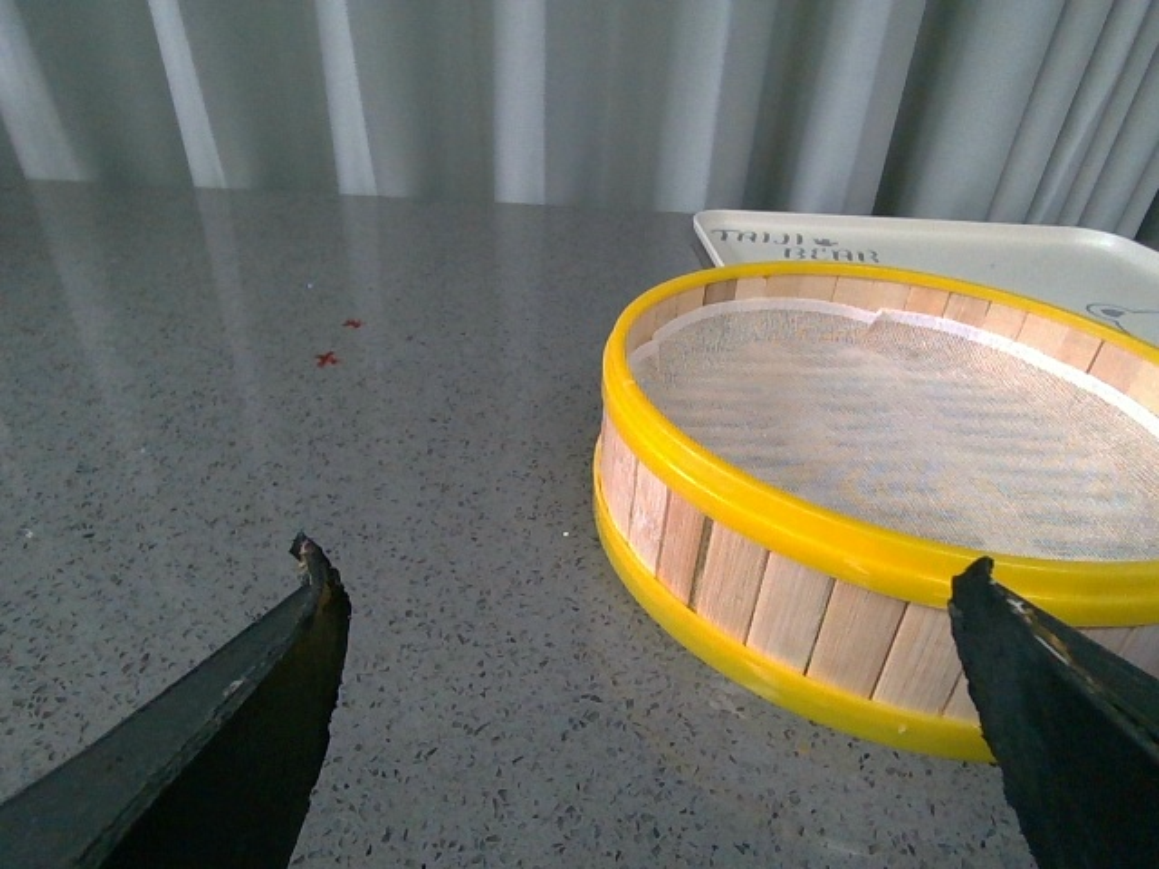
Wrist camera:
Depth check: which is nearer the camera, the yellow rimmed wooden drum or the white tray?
The yellow rimmed wooden drum.
